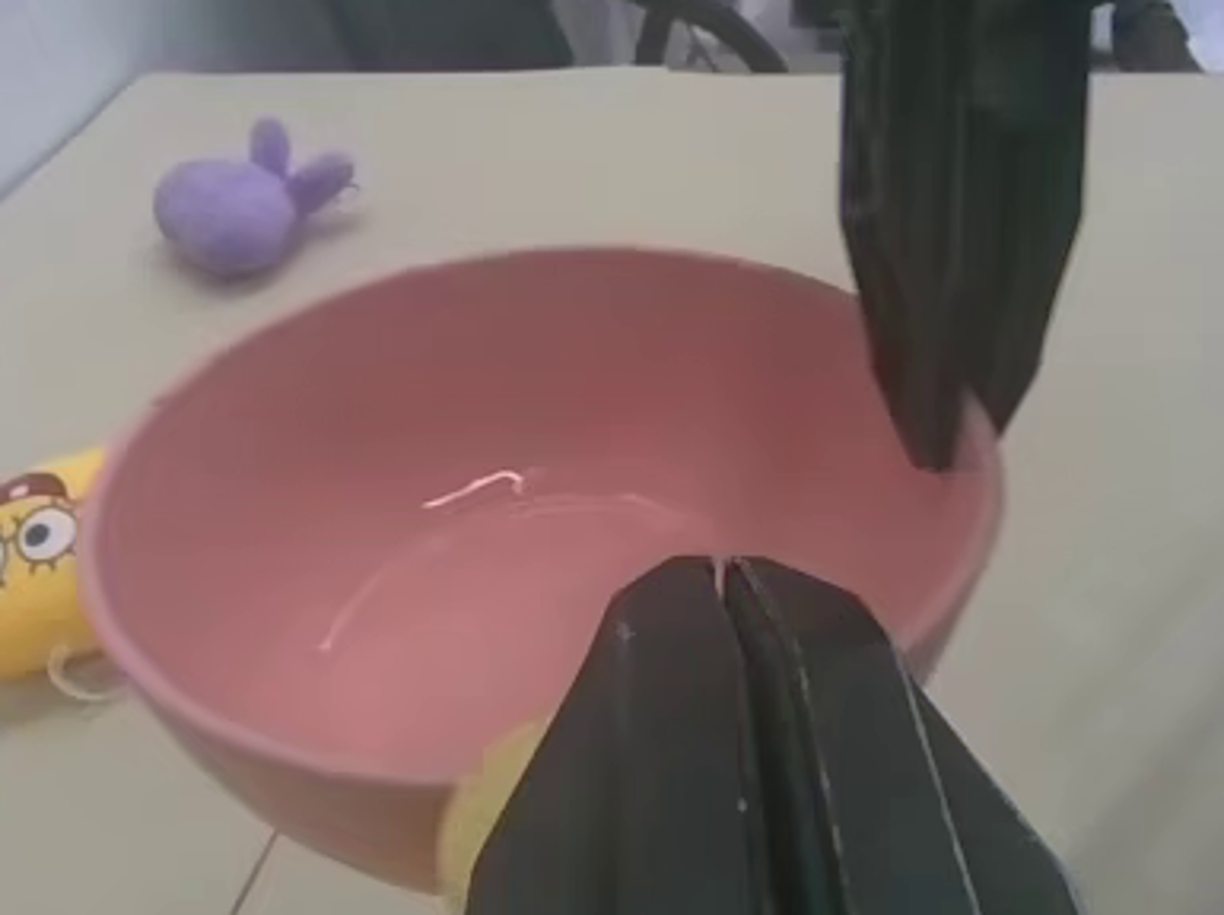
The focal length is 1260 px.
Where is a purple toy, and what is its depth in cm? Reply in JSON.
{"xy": [230, 214], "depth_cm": 60.9}
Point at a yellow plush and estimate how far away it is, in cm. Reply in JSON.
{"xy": [11, 563], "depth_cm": 40.2}
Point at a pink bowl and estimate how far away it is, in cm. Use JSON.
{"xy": [364, 535], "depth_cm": 22.9}
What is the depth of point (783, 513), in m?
0.221
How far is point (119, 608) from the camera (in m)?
0.179
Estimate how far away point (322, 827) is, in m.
0.158
